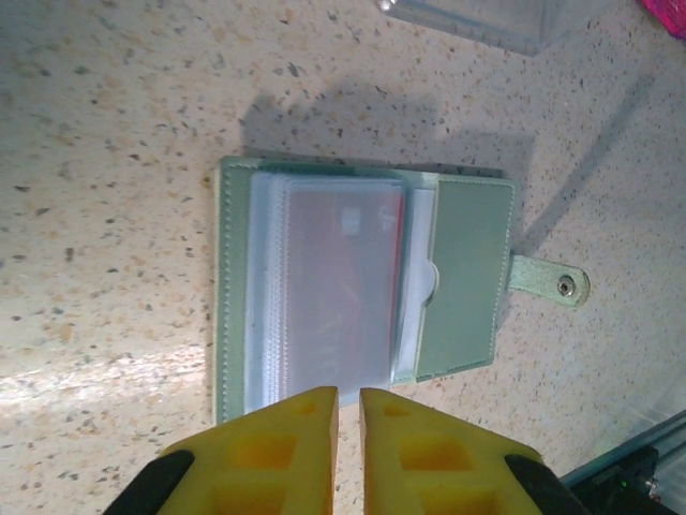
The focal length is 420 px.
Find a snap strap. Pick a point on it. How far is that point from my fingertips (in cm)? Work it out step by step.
Where the fingertips would meet: at (348, 410), depth ~ 9.3 cm
Snap strap: at (553, 282), depth ~ 21.9 cm
Ahead = object depth - fingertip depth = 21.9 - 9.3 = 12.6 cm
Right of the fingertips ~ 11.0 cm
Down from the fingertips ~ -2.1 cm
Total distance = sqrt(ahead**2 + right**2 + down**2) = sqrt(12.6**2 + 11.0**2 + (-2.1)**2) = 16.9 cm
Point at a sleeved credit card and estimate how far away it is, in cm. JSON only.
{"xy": [347, 278], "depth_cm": 16.7}
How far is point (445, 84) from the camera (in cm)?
19.1
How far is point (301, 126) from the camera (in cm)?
15.8
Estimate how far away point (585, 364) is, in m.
0.32
